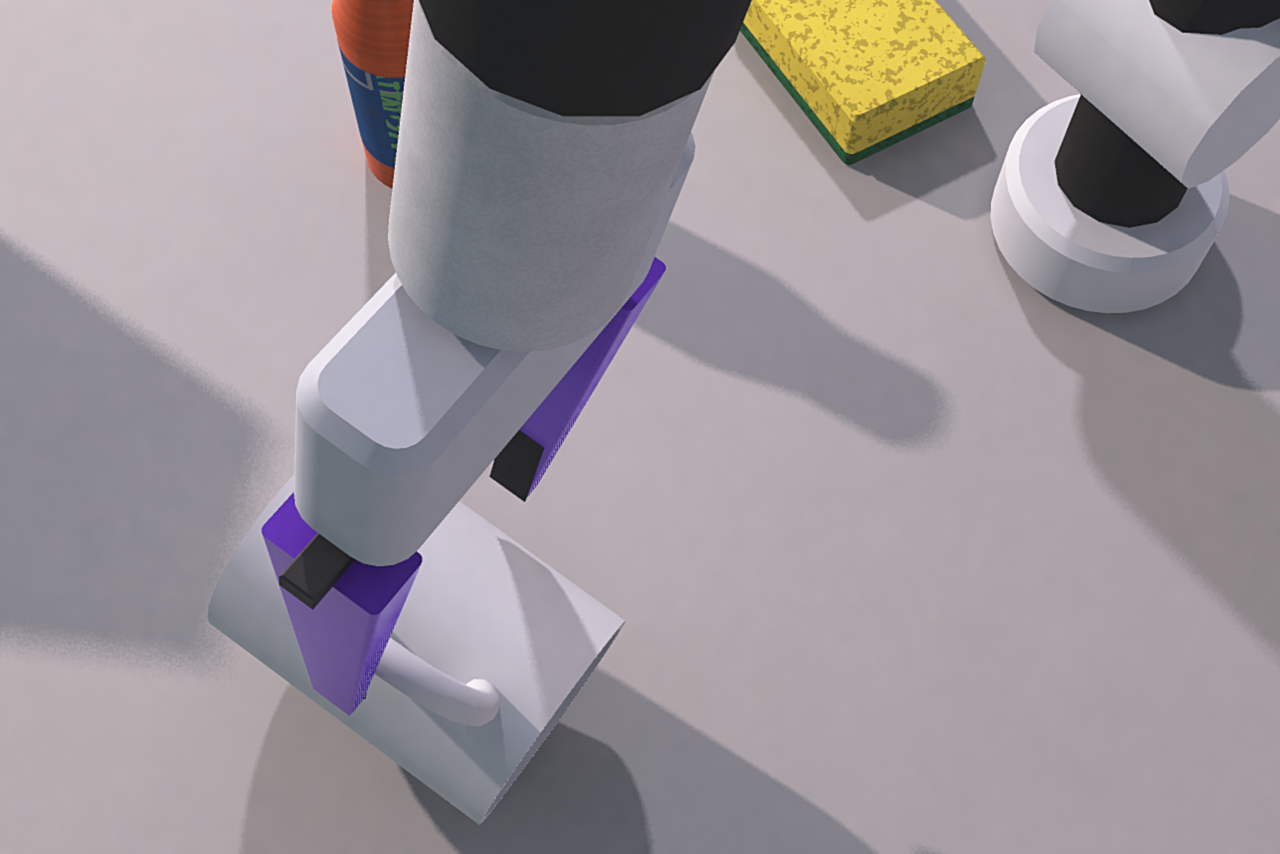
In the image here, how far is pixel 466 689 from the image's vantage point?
1.350 ft

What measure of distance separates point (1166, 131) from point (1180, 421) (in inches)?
4.73

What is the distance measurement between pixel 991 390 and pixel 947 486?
0.043 metres

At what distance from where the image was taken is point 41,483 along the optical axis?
55.3 cm

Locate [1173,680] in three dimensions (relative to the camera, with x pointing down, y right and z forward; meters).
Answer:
(0.084, 0.178, 0.522)

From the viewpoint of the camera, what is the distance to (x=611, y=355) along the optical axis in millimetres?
387

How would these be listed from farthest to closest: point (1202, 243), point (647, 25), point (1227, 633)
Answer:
point (1202, 243), point (1227, 633), point (647, 25)

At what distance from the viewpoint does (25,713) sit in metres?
0.514

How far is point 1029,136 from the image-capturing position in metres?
0.582

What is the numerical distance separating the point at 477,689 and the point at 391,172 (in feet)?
0.831

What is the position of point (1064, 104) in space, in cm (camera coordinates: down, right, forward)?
(-12.1, 16.0, 59.0)

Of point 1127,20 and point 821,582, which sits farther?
point 821,582

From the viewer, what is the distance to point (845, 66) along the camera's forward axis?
0.604 metres

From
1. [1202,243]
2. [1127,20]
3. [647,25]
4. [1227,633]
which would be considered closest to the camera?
[647,25]

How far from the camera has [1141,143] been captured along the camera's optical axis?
51.1 cm

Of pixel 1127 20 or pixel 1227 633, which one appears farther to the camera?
pixel 1227 633

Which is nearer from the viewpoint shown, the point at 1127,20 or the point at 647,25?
the point at 647,25

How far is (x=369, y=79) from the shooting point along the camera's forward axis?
0.554 m

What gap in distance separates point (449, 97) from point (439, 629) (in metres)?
0.240

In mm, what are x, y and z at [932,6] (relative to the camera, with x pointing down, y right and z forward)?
(-166, 115, 619)

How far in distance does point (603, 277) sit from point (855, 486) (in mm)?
308

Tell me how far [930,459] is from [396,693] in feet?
0.717

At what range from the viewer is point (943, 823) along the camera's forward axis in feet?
1.639
